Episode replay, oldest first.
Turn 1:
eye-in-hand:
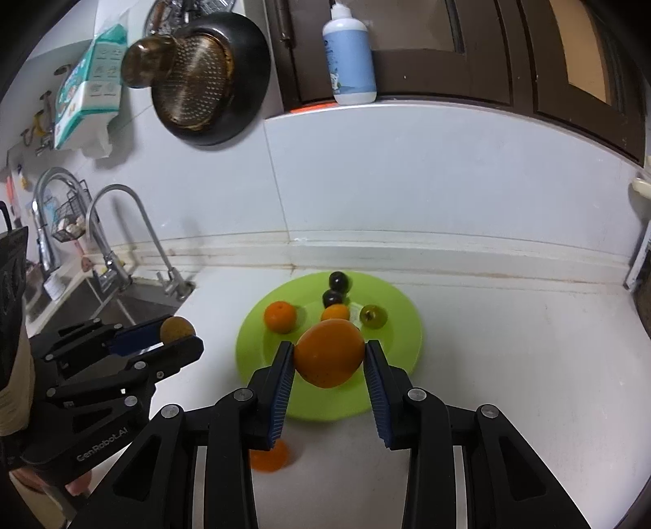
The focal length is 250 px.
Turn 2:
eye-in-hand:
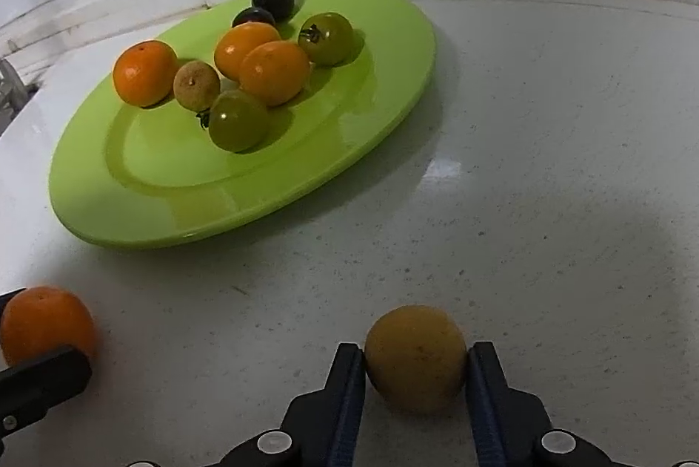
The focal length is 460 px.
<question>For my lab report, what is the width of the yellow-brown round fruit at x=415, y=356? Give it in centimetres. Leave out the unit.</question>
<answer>2.5</answer>
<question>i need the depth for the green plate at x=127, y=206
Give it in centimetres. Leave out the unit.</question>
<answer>16.8</answer>
